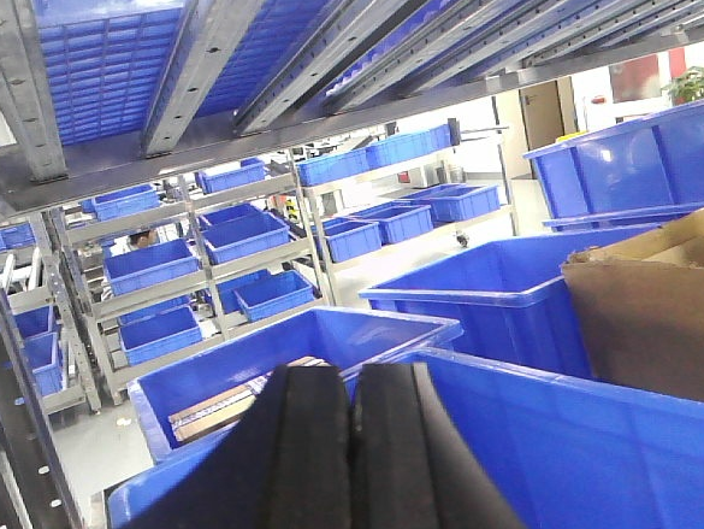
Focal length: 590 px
- the blue bin located at [642, 454] depth estimate: 37.9 cm
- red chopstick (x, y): red chopstick not visible
- the point at [226, 122] distance from lens: 91.3 cm
- line length the point at [629, 499] to the brown cardboard box located at [660, 298]: 26.0 cm
